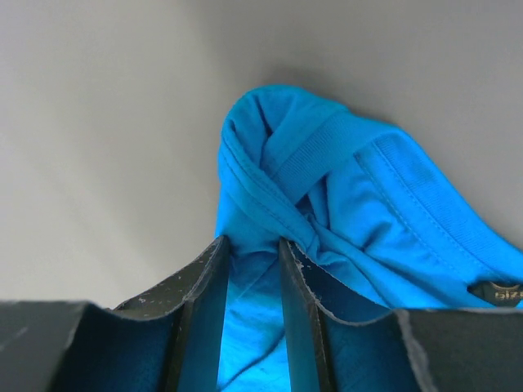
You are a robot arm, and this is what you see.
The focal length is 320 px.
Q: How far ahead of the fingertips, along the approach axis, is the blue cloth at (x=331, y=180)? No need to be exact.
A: 1 cm
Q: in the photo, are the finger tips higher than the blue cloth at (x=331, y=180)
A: no
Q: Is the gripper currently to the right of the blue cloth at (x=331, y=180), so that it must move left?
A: no
